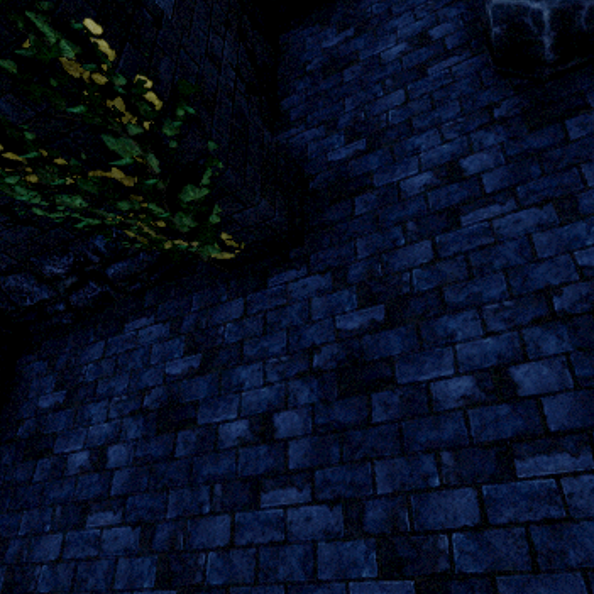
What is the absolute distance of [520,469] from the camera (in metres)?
2.74

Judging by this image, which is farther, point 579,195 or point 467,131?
point 467,131

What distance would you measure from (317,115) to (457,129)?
54.6 inches

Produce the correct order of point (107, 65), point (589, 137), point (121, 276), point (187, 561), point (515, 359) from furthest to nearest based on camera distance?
point (121, 276)
point (187, 561)
point (589, 137)
point (515, 359)
point (107, 65)

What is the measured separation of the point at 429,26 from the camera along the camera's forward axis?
4.39 metres

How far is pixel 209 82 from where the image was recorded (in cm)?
344

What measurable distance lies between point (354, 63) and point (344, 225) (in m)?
1.77

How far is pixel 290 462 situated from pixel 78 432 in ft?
6.77

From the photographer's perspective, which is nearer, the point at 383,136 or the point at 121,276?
the point at 383,136

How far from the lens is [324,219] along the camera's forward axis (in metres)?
4.11

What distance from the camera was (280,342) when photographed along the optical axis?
3.84 meters

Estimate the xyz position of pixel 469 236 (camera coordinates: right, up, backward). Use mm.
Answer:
(1092, 399, -3384)

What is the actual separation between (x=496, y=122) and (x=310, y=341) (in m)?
1.98

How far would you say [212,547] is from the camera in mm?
3477

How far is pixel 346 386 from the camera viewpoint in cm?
343

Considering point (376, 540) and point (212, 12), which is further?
point (212, 12)

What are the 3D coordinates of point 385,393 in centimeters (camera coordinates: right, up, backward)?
(52, -55, -327)

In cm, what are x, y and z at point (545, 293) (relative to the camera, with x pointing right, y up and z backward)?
(138, 3, -299)

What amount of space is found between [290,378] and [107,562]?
1728mm

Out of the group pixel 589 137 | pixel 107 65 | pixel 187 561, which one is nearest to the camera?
pixel 107 65

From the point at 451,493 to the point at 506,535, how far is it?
0.31 meters

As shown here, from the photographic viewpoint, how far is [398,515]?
296 cm

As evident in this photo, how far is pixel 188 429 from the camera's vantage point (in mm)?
3959
